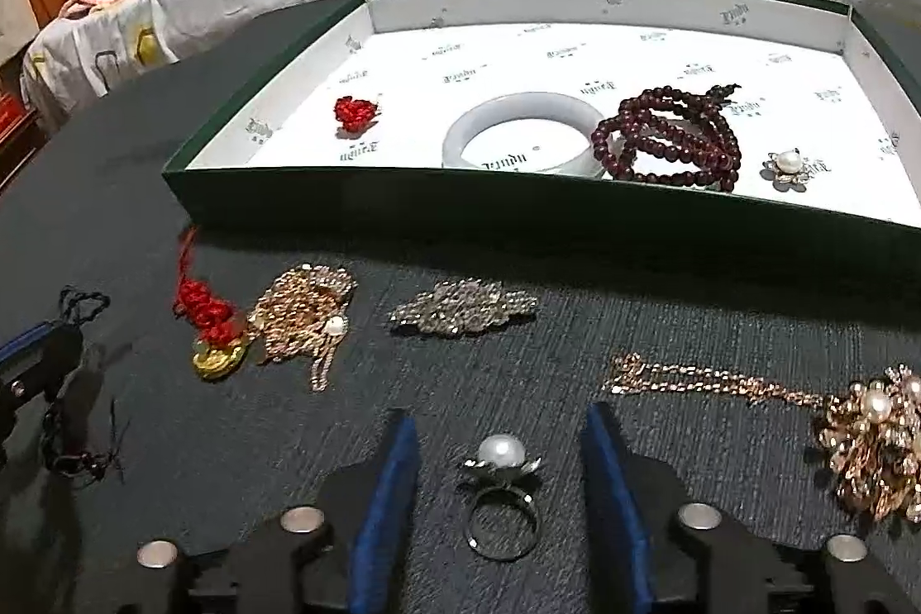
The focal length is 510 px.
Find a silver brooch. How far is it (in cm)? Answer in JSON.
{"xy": [460, 307], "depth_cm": 15.0}
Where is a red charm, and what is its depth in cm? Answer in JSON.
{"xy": [354, 113], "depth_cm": 22.6}
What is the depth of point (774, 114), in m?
0.202
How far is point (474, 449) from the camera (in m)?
0.128
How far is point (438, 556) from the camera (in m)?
0.111
